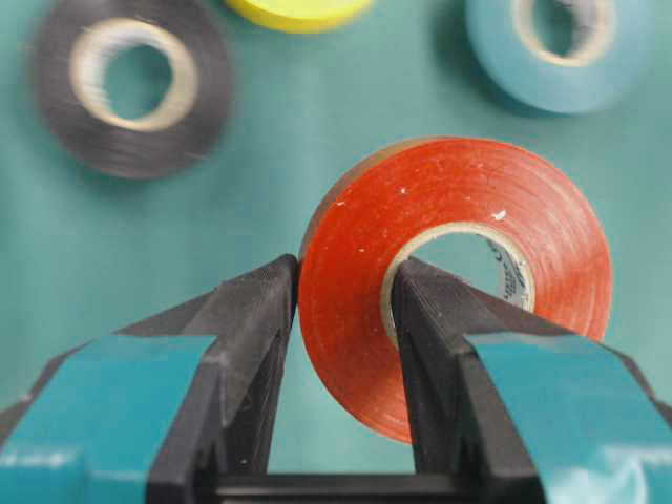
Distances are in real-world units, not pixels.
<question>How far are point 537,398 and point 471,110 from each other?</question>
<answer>Just about 20.6 centimeters.</answer>
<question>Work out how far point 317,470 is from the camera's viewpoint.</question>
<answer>It's about 25.7 centimeters away.</answer>
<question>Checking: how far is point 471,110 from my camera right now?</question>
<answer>The camera is 26.8 centimeters from point 471,110.</answer>
